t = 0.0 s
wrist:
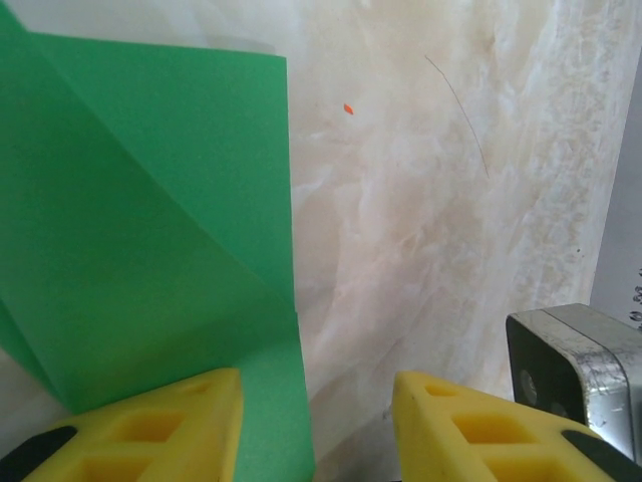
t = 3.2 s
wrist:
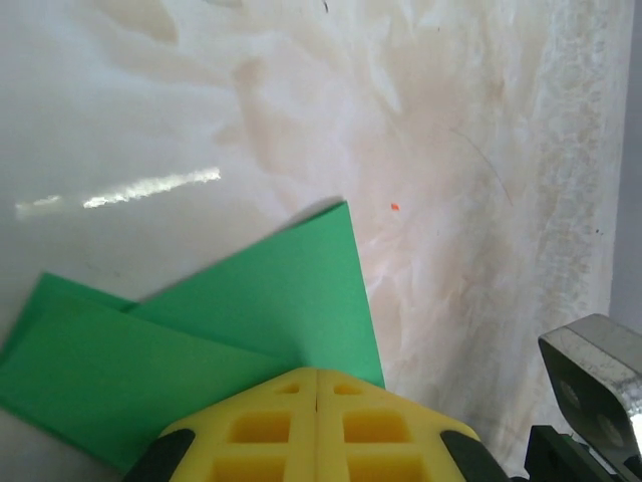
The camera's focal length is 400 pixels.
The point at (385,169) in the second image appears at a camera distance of 113 mm.
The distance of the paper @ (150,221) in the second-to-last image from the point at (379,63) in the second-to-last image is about 80 mm.
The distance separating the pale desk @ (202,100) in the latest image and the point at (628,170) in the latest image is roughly 579 mm.
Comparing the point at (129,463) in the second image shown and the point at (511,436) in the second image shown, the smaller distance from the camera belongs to the point at (129,463) in the second image shown.
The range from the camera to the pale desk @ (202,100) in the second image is 70 mm.
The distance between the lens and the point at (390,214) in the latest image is 117 mm.
